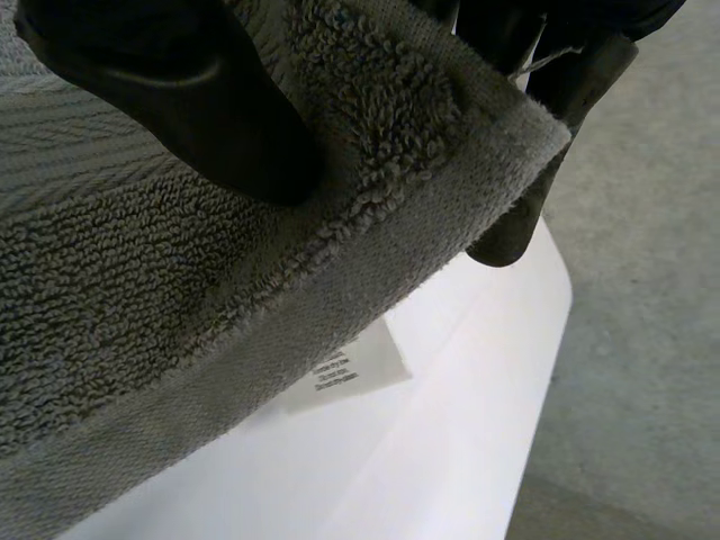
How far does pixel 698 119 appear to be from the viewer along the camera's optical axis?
18.77 inches

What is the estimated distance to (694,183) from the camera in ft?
1.65

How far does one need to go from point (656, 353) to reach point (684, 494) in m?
0.27

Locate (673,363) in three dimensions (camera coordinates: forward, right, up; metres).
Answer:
(0.609, 0.441, -0.136)

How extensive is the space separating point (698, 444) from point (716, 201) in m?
0.38

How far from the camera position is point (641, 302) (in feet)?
1.95

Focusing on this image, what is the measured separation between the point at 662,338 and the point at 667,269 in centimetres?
10.6

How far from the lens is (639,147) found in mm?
517

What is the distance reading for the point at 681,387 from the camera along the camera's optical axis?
0.62 meters

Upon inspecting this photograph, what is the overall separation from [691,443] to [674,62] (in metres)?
0.54

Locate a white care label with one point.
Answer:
(343, 369)

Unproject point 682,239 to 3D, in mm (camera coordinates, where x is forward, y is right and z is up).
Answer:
(534, 397, 33)

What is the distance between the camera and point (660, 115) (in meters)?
0.49

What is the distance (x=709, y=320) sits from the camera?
0.56 meters

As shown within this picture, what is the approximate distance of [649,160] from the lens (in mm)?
517
